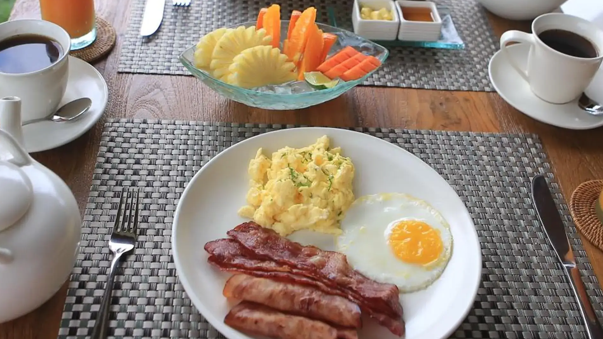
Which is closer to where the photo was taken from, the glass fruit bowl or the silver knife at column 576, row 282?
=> the silver knife
